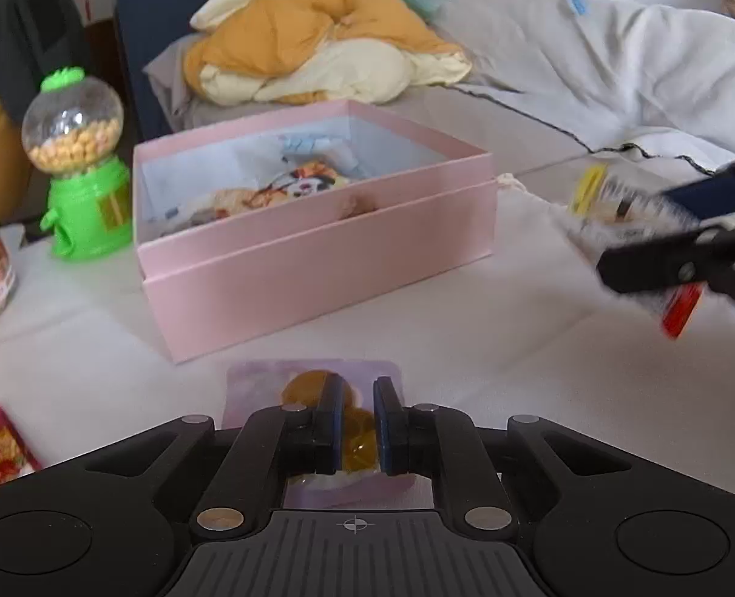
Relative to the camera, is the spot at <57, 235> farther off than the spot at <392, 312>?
yes

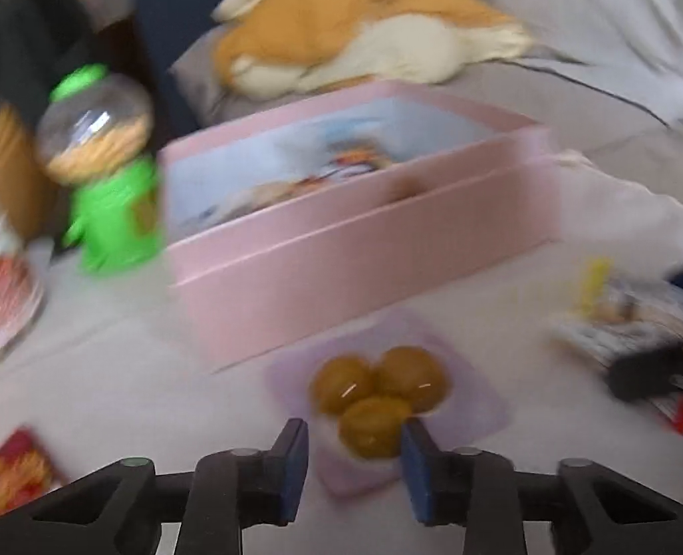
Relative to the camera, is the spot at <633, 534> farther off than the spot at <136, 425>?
no

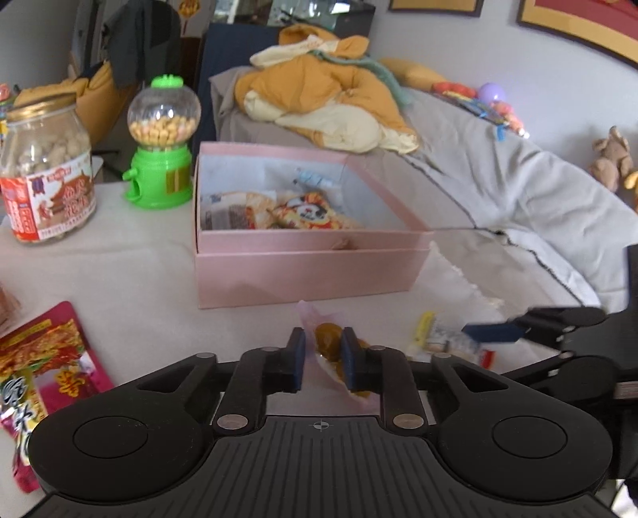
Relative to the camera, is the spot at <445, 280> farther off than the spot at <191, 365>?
yes

